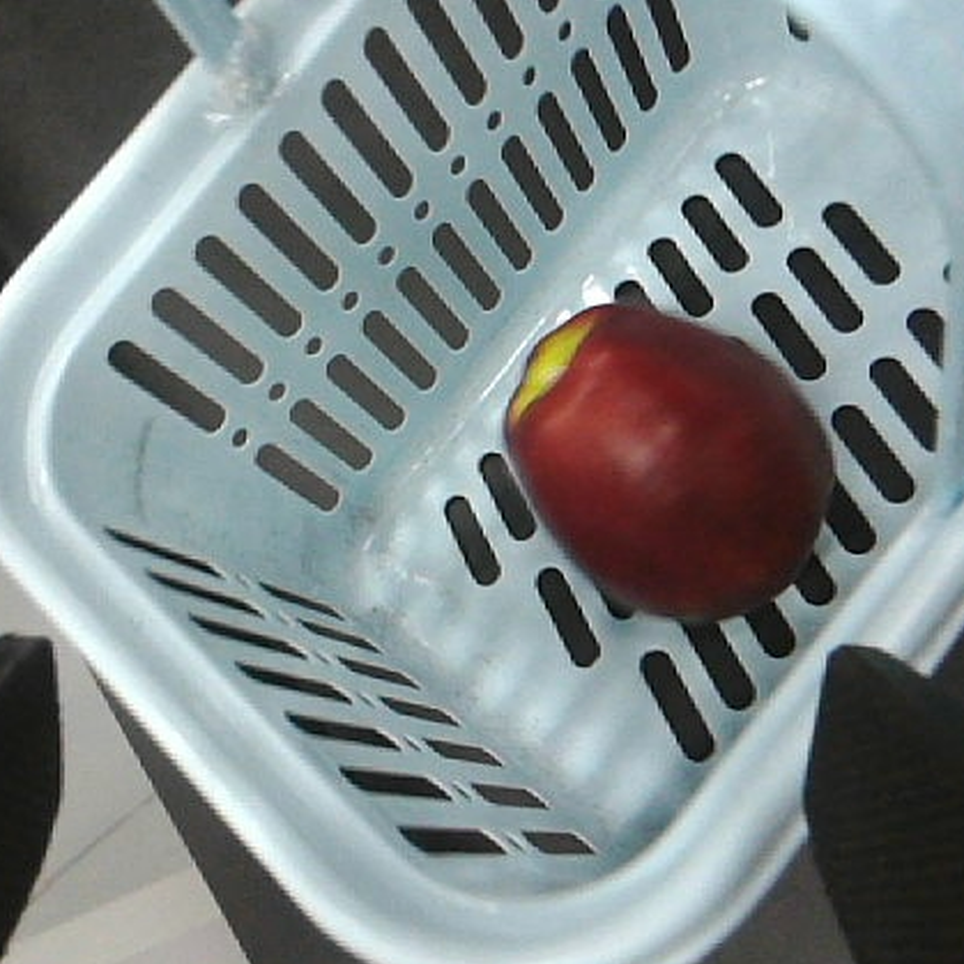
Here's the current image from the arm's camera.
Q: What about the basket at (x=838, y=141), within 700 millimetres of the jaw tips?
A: yes
